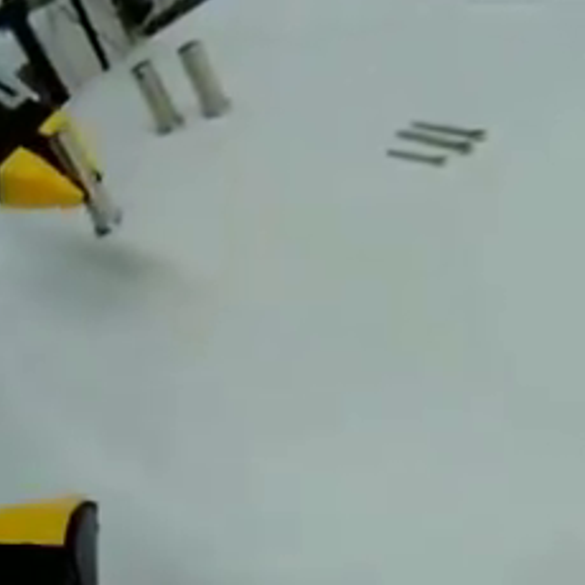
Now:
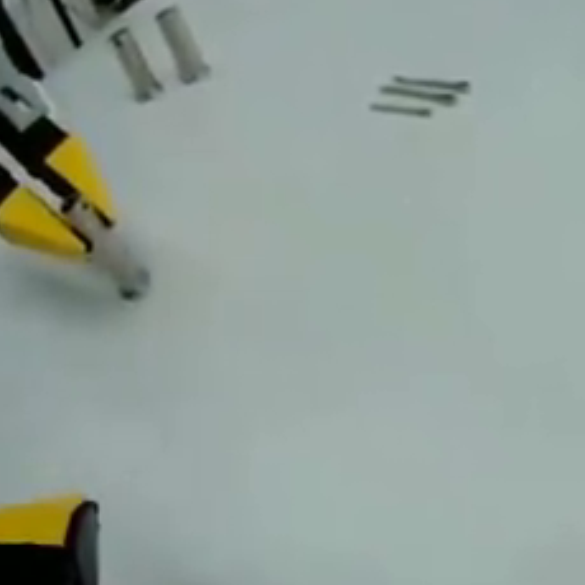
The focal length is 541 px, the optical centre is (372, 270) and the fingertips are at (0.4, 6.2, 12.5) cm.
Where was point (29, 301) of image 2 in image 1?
[40, 322]
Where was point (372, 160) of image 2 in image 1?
[386, 206]
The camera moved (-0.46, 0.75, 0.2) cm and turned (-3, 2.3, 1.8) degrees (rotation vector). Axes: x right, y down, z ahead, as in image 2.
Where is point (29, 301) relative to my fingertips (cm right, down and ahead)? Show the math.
Same point in image 1: (40, 322)
Lens distortion: too large to triangulate
Estimated depth ≈ 27.8 cm
Right of the camera ≈ -20.7 cm
Down from the camera ≈ 1.8 cm
From the fingertips = (right, down, depth) - fingertips = (-20.7, 1.8, 27.8) - (0.4, 6.2, 12.5) = (-21.1, -4.4, 15.3) cm
Is that point where the fingertips would close? no
